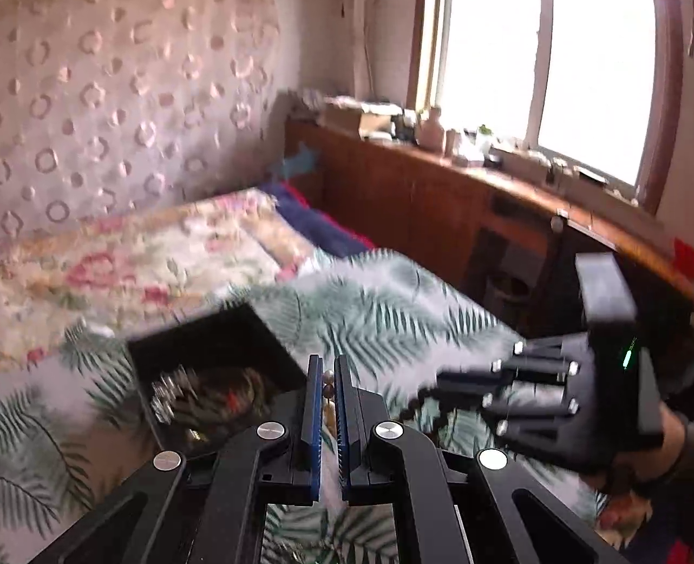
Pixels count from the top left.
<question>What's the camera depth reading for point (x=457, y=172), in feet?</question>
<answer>Roughly 4.3 ft.</answer>
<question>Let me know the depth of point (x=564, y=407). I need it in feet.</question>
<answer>Roughly 0.6 ft.</answer>
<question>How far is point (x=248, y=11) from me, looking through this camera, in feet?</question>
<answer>Roughly 4.9 ft.</answer>
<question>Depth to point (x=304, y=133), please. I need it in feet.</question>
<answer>Roughly 6.5 ft.</answer>
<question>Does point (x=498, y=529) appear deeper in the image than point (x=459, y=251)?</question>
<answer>No.</answer>
